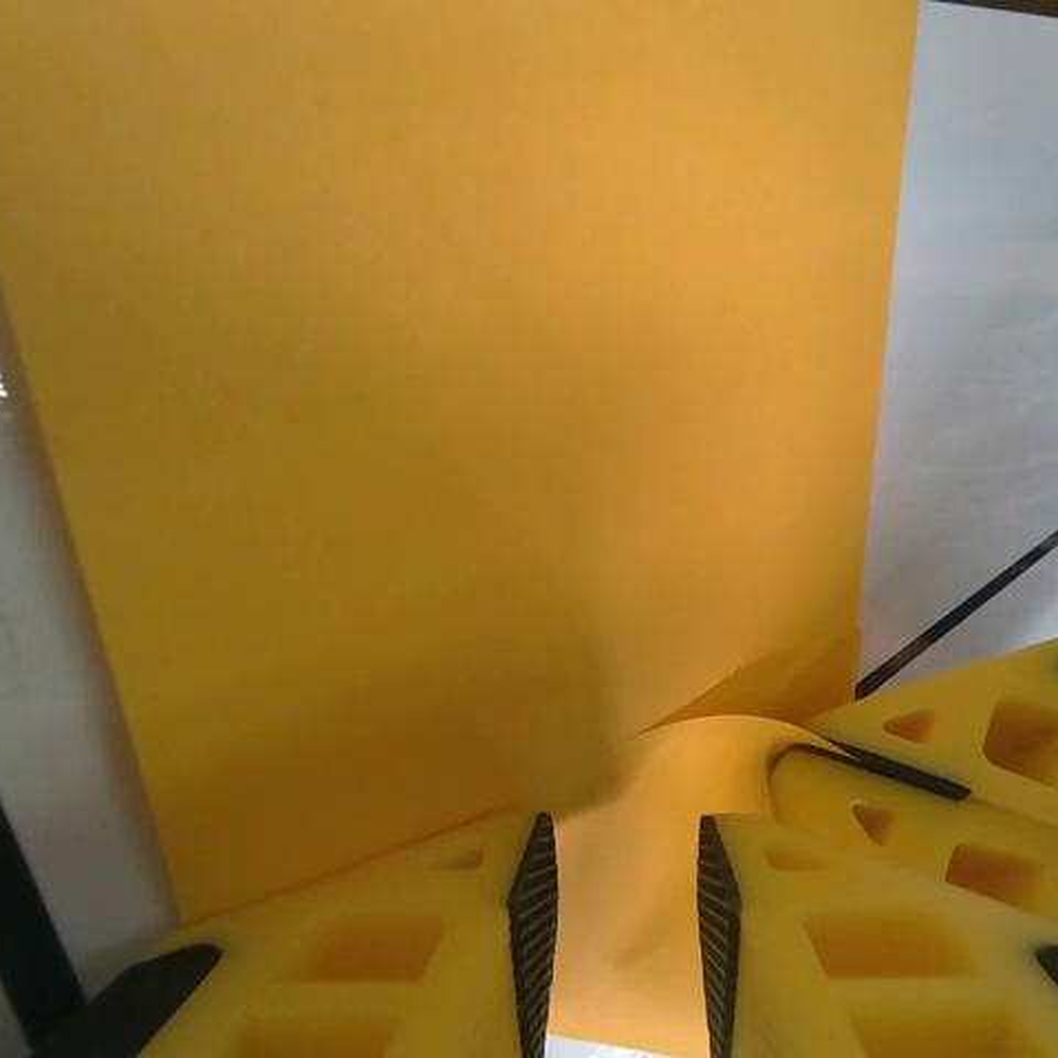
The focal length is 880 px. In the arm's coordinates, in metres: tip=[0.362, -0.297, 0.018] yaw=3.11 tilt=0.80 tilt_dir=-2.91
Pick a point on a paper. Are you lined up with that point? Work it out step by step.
Paper: at (466, 397)
Going straight down, the gripper lands at: (579, 823)
Error right in the picture ~ -0.014 m
Error up in the picture ~ 0.049 m
Picture right, in the arm's axes = (cos(yaw), sin(yaw)) = (cos(3.11), sin(3.11)) = (-1.000, 0.032)
Picture up, in the arm's axes = (-sin(yaw), cos(yaw)) = (-0.032, -1.000)
Move = error right * picture right + error up * picture up = -0.014 * (-1.000, 0.032) + 0.049 * (-0.032, -1.000) = (0.012, -0.049) m
Target = tip + move = (0.362, -0.297) + (0.012, -0.049) = (0.374, -0.346) m
Length of the move = sqrt(0.012**2 + (-0.049)**2) = 0.050 m
Lined up (within 0.02 m)? 0.050 >= 0.02, so no
